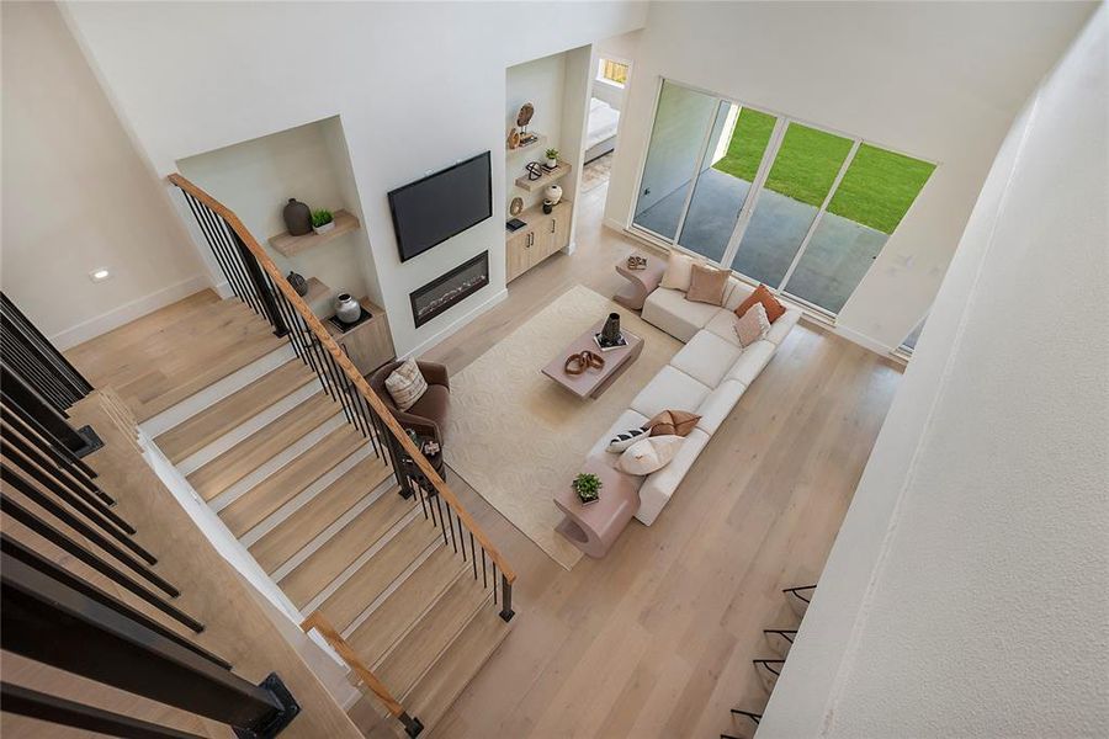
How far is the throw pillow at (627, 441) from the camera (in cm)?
444.9
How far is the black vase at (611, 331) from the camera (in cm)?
545.7
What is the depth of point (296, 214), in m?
4.023
